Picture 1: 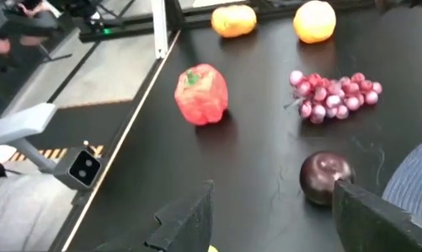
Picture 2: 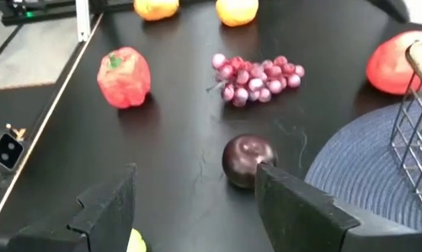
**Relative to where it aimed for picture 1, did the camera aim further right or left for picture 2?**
right

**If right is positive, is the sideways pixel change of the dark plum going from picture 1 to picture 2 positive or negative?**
negative

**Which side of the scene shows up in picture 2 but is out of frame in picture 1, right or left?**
right

